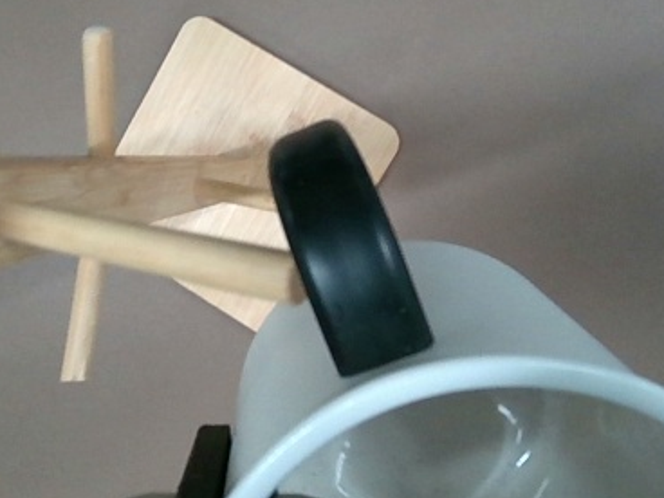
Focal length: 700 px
Question: What depth does the camera see the spot at (143,345) at? Round it. Don't use digits.
Answer: Forty-nine centimetres.

Question: What's the camera's distance to the black handle at (347,248)? Round it. Don't use digits.
Answer: Eleven centimetres.

Question: In the actual world, the spot at (502,71) is how far from the spot at (217,58)? Round it. Don't use digits.
Answer: Eighteen centimetres.

